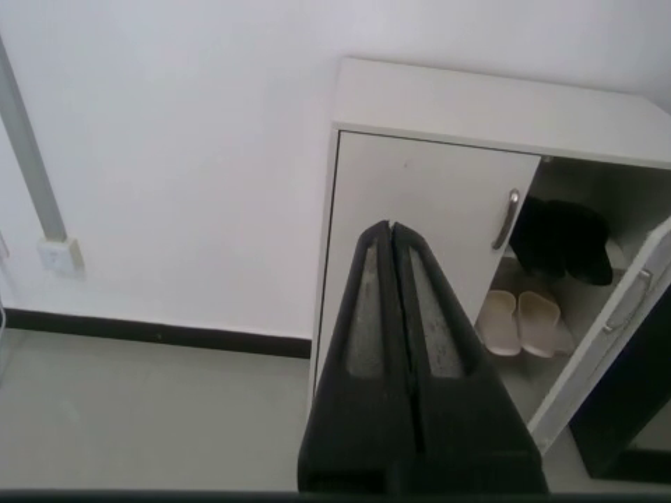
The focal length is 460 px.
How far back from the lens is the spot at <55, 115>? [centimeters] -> The camera is 83.4 centimeters from the spot at <55, 115>.
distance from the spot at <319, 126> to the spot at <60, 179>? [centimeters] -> Straight line: 52.5 centimeters.
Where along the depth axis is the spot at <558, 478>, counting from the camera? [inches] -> Roughly 38.7 inches.
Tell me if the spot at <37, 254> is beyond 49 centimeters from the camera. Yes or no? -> yes
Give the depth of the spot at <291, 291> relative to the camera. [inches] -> The camera is 41.5 inches from the spot at <291, 291>.
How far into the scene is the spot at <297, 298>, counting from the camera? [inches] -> The camera is 41.9 inches from the spot at <297, 298>.
